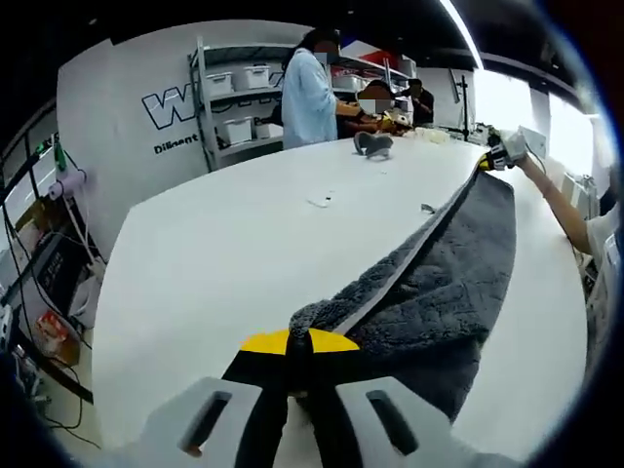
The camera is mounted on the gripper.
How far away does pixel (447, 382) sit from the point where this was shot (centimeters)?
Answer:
Somewhere near 9.3 centimeters.
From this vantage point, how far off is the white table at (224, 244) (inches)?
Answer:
Around 12.2 inches.
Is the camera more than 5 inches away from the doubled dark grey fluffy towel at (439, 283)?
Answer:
Yes
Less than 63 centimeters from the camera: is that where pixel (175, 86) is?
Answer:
No
